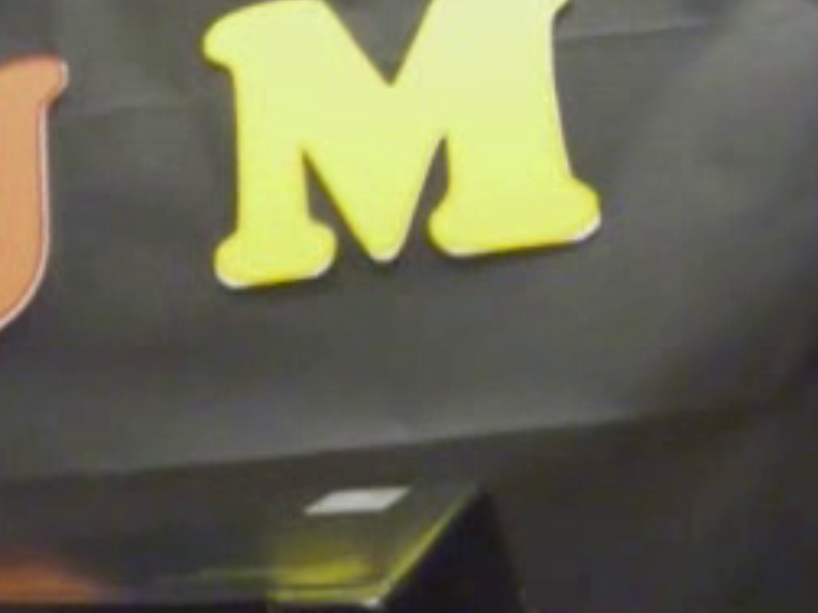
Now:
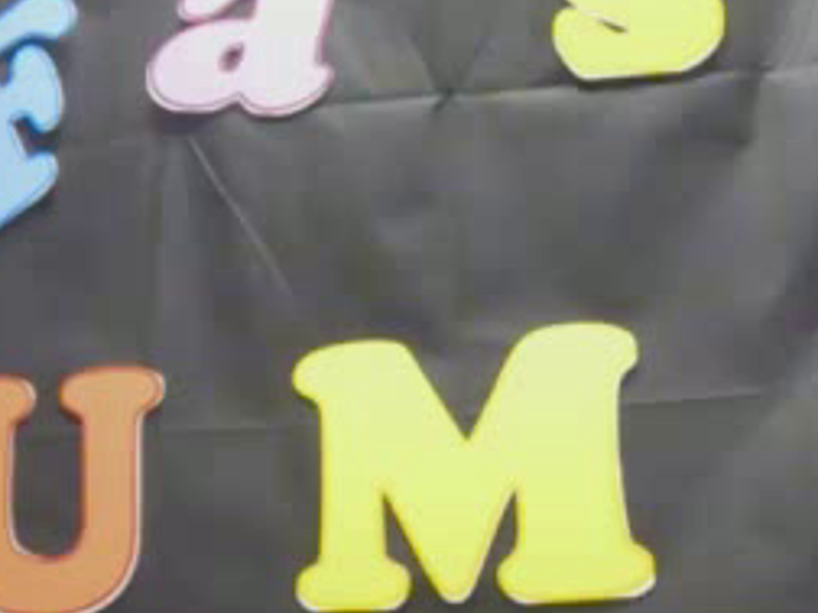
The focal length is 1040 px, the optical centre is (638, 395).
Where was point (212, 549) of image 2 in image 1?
[125, 234]
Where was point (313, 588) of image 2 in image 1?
[232, 262]
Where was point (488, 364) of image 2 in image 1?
[411, 9]
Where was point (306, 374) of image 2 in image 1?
[217, 40]
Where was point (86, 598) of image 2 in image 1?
out of view
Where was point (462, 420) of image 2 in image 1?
[384, 66]
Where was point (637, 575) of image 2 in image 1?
[581, 216]
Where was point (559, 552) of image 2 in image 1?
[495, 198]
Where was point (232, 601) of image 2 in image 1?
[148, 288]
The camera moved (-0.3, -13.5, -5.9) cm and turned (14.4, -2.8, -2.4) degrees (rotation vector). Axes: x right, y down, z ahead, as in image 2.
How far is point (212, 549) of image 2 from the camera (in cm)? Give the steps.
In image 1: (125, 234)
Lens distortion: too large to triangulate
Depth by eye ≈ 97.2 cm
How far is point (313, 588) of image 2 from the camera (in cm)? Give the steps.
In image 1: (232, 262)
Lens distortion: too large to triangulate
Depth by eye ≈ 96.3 cm
